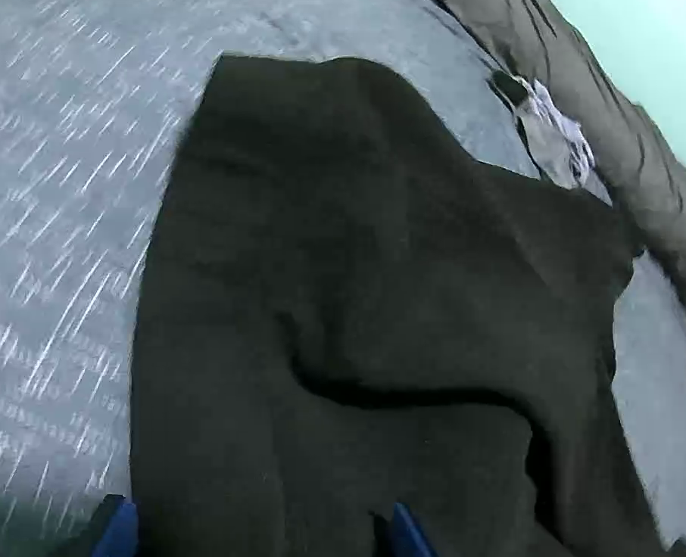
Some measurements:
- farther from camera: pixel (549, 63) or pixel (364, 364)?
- That's pixel (549, 63).
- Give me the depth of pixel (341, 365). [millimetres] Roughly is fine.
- Looks like 156mm.
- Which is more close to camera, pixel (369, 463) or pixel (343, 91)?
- I'd say pixel (369, 463).
